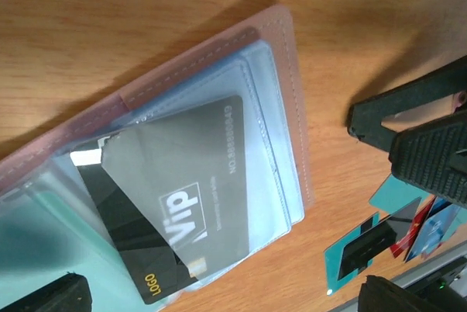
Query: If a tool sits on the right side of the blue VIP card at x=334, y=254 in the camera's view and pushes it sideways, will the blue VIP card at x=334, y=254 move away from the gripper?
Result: No.
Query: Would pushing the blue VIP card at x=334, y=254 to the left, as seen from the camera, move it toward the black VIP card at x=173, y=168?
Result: Yes.
